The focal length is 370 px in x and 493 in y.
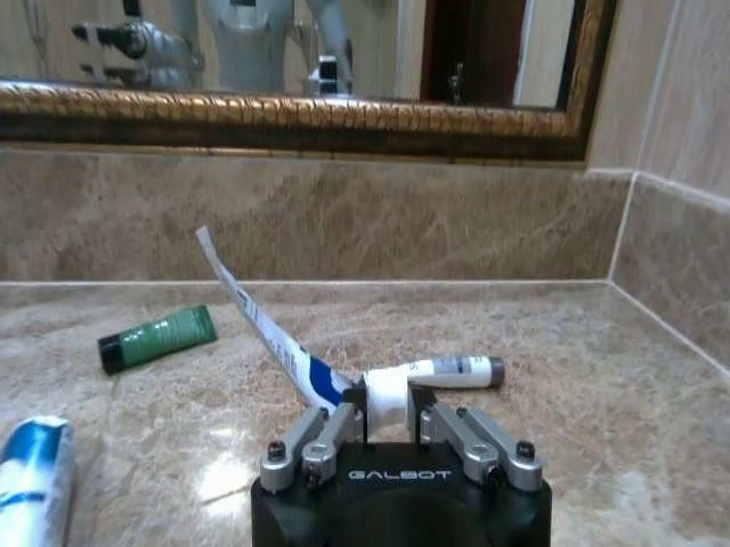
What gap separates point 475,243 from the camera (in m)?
0.511

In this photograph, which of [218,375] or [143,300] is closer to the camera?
[218,375]

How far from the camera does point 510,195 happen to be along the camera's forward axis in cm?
49.7

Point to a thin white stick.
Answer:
(451, 369)

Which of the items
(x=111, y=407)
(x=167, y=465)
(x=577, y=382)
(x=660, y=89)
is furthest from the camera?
(x=660, y=89)

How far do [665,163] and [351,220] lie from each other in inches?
16.13

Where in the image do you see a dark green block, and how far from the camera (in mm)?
(157, 337), 357 mm

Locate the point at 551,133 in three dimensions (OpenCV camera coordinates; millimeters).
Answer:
(235, -141, 474)

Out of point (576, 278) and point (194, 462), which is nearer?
point (194, 462)

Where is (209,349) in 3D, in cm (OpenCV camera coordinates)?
(-16.2, 5.3, 37.7)

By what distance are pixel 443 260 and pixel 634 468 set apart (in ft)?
0.917

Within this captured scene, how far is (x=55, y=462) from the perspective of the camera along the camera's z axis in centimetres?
22.8

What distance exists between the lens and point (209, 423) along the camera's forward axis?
0.995 feet

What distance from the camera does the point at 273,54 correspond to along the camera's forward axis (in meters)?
1.202

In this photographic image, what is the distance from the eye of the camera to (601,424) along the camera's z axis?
0.325 metres

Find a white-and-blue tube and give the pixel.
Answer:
(268,326)

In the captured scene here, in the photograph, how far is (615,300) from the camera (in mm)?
507

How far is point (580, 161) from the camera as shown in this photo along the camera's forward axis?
1.633 ft

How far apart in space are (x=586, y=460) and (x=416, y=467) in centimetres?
23.4

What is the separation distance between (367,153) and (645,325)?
0.383 m
